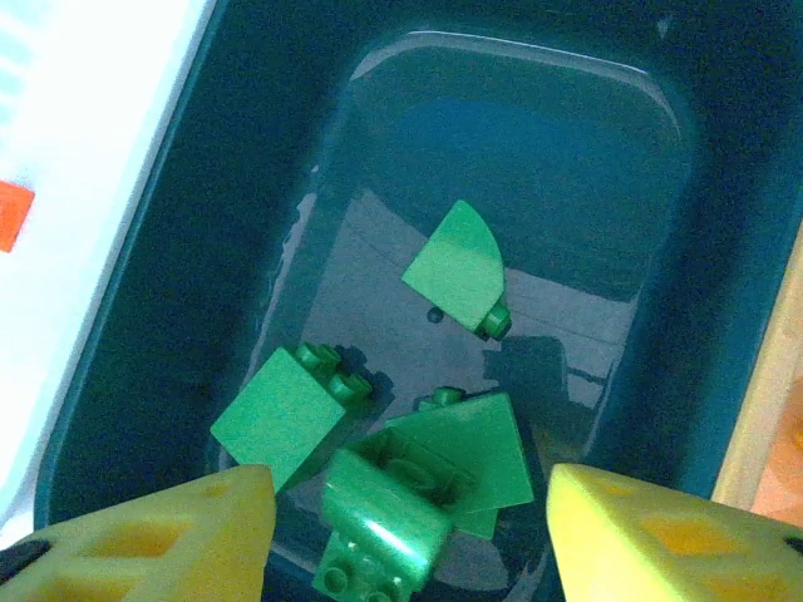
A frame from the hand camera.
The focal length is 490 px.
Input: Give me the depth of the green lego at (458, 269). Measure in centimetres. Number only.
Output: 15.0
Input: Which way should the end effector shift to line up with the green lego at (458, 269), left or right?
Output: right
